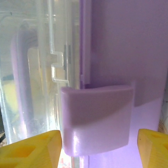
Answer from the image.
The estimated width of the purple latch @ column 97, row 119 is 4.6 centimetres.
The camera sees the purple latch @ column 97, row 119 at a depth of 8.6 centimetres.
